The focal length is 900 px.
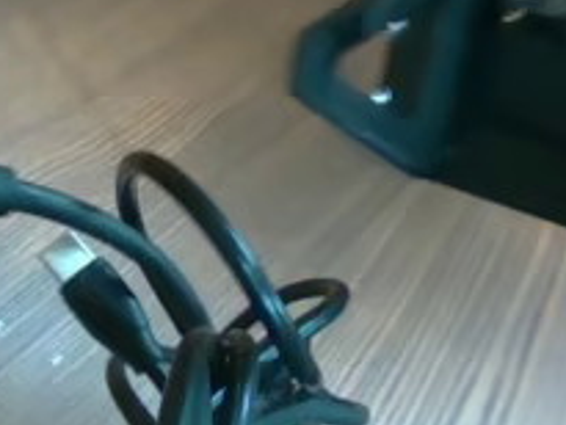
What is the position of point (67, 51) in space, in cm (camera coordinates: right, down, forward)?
(-10.6, -7.9, 43.1)

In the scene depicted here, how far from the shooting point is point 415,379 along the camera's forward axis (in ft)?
1.71

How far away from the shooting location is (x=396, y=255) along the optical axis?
0.56m

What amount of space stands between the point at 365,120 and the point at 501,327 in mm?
411

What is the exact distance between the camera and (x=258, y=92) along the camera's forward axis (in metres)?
0.53

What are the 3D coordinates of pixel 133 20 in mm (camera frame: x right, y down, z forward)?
(-80, -102, 476)

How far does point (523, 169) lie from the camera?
0.25 meters

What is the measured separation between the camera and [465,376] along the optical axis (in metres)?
0.56

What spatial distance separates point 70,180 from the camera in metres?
0.40

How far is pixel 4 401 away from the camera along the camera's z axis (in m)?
0.33

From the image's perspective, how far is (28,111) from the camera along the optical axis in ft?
1.31

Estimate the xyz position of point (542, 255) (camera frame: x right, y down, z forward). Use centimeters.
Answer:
(19.2, 3.3, 69.6)

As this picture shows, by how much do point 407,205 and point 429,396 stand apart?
0.422 feet

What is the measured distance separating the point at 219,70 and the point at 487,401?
10.25 inches

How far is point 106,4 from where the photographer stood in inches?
18.31
